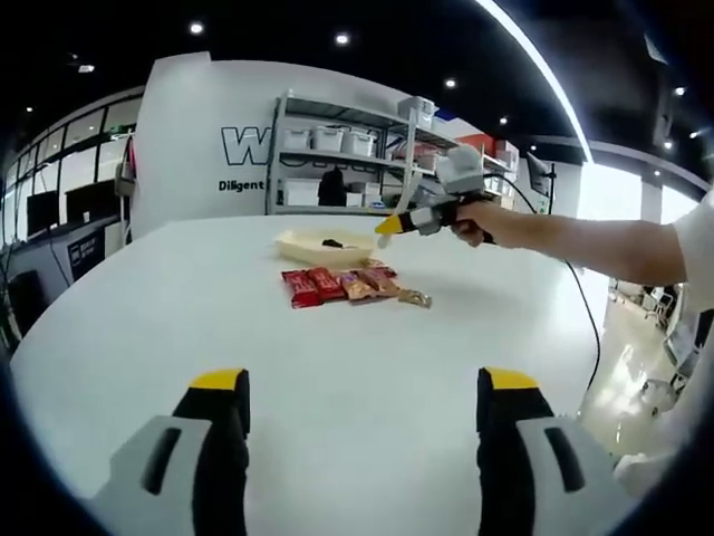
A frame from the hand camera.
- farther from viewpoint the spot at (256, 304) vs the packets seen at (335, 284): packets seen at (335, 284)
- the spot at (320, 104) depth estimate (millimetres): 2203
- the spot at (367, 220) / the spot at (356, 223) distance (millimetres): 143
